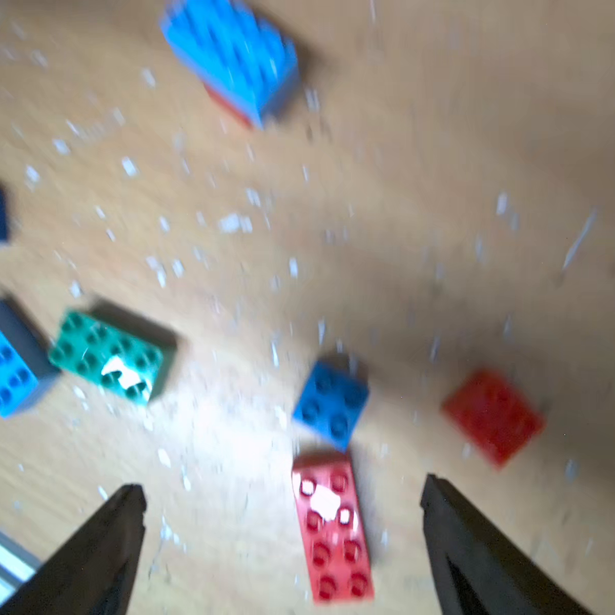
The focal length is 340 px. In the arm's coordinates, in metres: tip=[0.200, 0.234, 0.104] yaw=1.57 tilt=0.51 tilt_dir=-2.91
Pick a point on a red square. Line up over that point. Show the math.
Red square: at (489, 408)
Spot straight below the gripper: (297, 415)
Gap right in the image ≈ 0.093 m
Gap up in the image ≈ 0.007 m
Image right, in the arm's axes = (cos(yaw), sin(yaw)) = (cos(1.57), sin(1.57)) = (0.001, 1.000)
Image up, in the arm's axes = (-sin(yaw), cos(yaw)) = (-1.000, 0.001)
Move = gap right × image right + gap up × image up = 0.093 × (0.001, 1.000) + 0.007 × (-1.000, 0.001) = (-0.007, 0.093) m
Target = tip + move = (0.200, 0.234) + (-0.007, 0.093) = (0.193, 0.327) m
Distance to move = √((-0.007)² + 0.093²) = 0.093 m
Lined up before the move (within 0.02 m)? 0.093 ≥ 0.02, so no
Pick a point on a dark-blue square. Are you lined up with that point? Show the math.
Dark-blue square: at (328, 408)
Spot straight below the gripper: (297, 415)
Gap right in the image ≈ 0.016 m
Gap up in the image ≈ 0.004 m
Image right, in the arm's axes = (cos(yaw), sin(yaw)) = (cos(1.57), sin(1.57)) = (0.001, 1.000)
Image up, in the arm's axes = (-sin(yaw), cos(yaw)) = (-1.000, 0.001)
Move = gap right × image right + gap up × image up = 0.016 × (0.001, 1.000) + 0.004 × (-1.000, 0.001) = (-0.004, 0.016) m
Target = tip + move = (0.200, 0.234) + (-0.004, 0.016) = (0.196, 0.250) m
Distance to move = √((-0.004)² + 0.016²) = 0.016 m
Lined up (within 0.02 m)? 0.016 < 0.02, so yes
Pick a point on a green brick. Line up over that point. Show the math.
Green brick: at (123, 364)
Spot straight below the gripper: (297, 415)
Gap right in the image ≈ -0.097 m
Gap up in the image ≈ 0.023 m
Image right, in the arm's axes = (cos(yaw), sin(yaw)) = (cos(1.57), sin(1.57)) = (0.001, 1.000)
Image up, in the arm's axes = (-sin(yaw), cos(yaw)) = (-1.000, 0.001)
Move = gap right × image right + gap up × image up = -0.097 × (0.001, 1.000) + 0.023 × (-1.000, 0.001) = (-0.023, -0.097) m
Target = tip + move = (0.200, 0.234) + (-0.023, -0.097) = (0.177, 0.137) m
Distance to move = √((-0.023)² + (-0.097)²) = 0.100 m
Lined up before the move (within 0.02 m)? 0.100 ≥ 0.02, so no
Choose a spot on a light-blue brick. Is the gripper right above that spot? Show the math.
Light-blue brick: at (229, 45)
Spot straight below the gripper: (297, 415)
Gap right in the image ≈ -0.032 m
Gap up in the image ≈ 0.170 m
Image right, in the arm's axes = (cos(yaw), sin(yaw)) = (cos(1.57), sin(1.57)) = (0.001, 1.000)
Image up, in the arm's axes = (-sin(yaw), cos(yaw)) = (-1.000, 0.001)
Move = gap right × image right + gap up × image up = -0.032 × (0.001, 1.000) + 0.170 × (-1.000, 0.001) = (-0.170, -0.032) m
Target = tip + move = (0.200, 0.234) + (-0.170, -0.032) = (0.030, 0.202) m
Distance to move = √((-0.170)² + (-0.032)²) = 0.173 m
Lined up (within 0.02 m)? 0.173 ≥ 0.02, so no
